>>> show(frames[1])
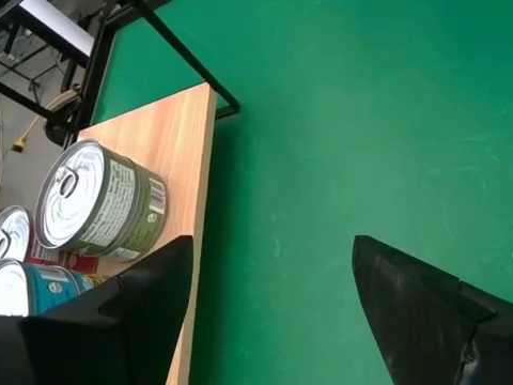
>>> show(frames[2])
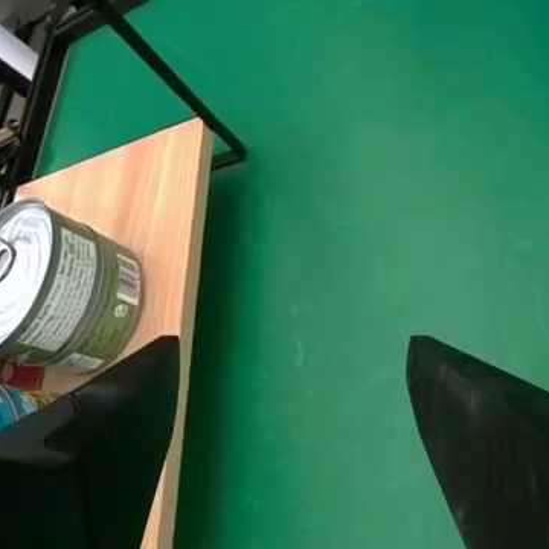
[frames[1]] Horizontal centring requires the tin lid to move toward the right.
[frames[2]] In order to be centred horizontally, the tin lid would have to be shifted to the right.
